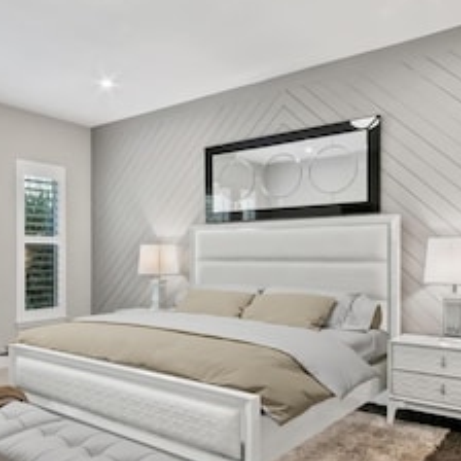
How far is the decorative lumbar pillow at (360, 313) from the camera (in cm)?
371.5
